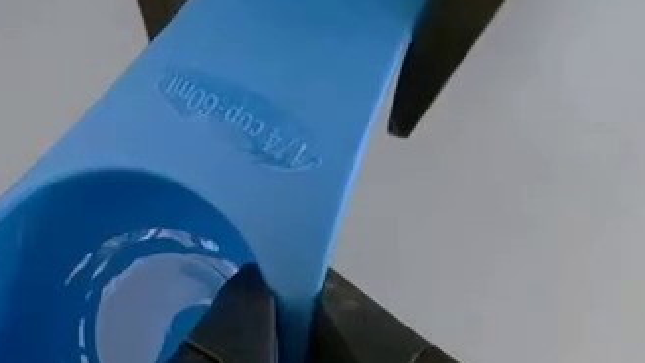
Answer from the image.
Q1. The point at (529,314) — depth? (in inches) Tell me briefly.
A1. The camera is 8.8 inches from the point at (529,314).

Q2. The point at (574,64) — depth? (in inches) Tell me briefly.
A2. The camera is 10.1 inches from the point at (574,64).

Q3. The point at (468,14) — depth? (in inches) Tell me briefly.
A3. The camera is 4.4 inches from the point at (468,14).

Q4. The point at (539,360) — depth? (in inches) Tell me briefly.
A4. The camera is 8.6 inches from the point at (539,360).

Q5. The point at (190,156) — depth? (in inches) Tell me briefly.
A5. The camera is 4.0 inches from the point at (190,156).

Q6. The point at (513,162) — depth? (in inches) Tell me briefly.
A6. The camera is 9.5 inches from the point at (513,162).

